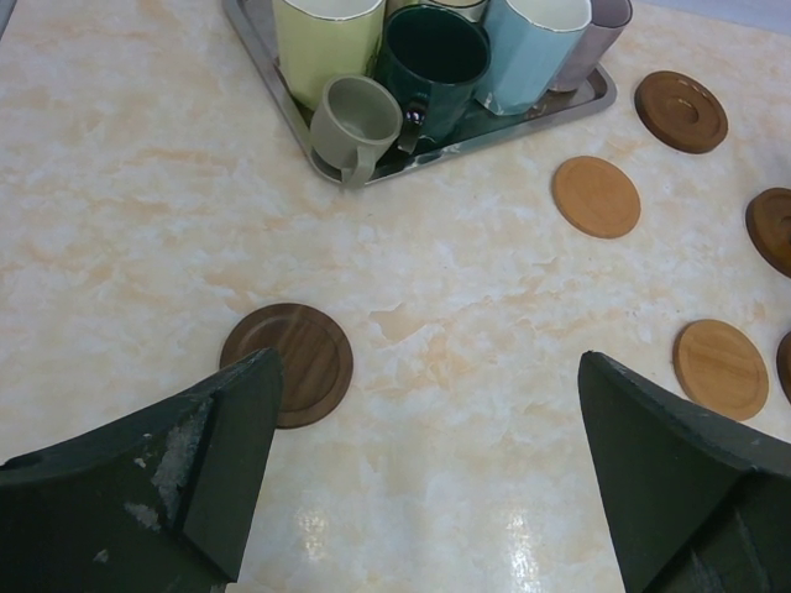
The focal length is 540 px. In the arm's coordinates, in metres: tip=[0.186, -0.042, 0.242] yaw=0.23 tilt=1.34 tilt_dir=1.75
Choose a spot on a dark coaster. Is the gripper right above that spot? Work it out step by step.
Dark coaster: pixel (288, 328)
Spot straight below the gripper: (344, 481)
Offset right in the picture: about -0.048 m
Offset up in the picture: about 0.102 m
Picture right, in the arm's axes = (cos(yaw), sin(yaw)) = (cos(0.23), sin(0.23)) = (0.974, 0.228)
Picture up, in the arm's axes = (-sin(yaw), cos(yaw)) = (-0.228, 0.974)
Move = offset right * picture right + offset up * picture up = -0.048 * (0.974, 0.228) + 0.102 * (-0.228, 0.974) = (-0.070, 0.088) m
Goal = tip + move = (0.186, -0.042) + (-0.070, 0.088) = (0.116, 0.046) m
Distance to move = sqrt((-0.070)^2 + 0.088^2) = 0.112 m
Lined up (within 0.02 m)? 0.112 >= 0.02, so no
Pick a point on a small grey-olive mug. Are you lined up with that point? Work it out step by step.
Small grey-olive mug: pixel (365, 101)
Spot straight below the gripper: (344, 481)
Offset right in the picture: about -0.009 m (measured in the arm's xy plane; from this camera angle, the point appears right of the landing spot)
Offset up in the picture: about 0.285 m
Picture right, in the arm's axes = (cos(yaw), sin(yaw)) = (cos(0.23), sin(0.23)) = (0.974, 0.228)
Picture up, in the arm's axes = (-sin(yaw), cos(yaw)) = (-0.228, 0.974)
Move = offset right * picture right + offset up * picture up = -0.009 * (0.974, 0.228) + 0.285 * (-0.228, 0.974) = (-0.074, 0.276) m
Goal = tip + move = (0.186, -0.042) + (-0.074, 0.276) = (0.112, 0.234) m
Distance to move = sqrt((-0.074)^2 + 0.276^2) = 0.286 m
Lined up (within 0.02 m)? 0.286 >= 0.02, so no
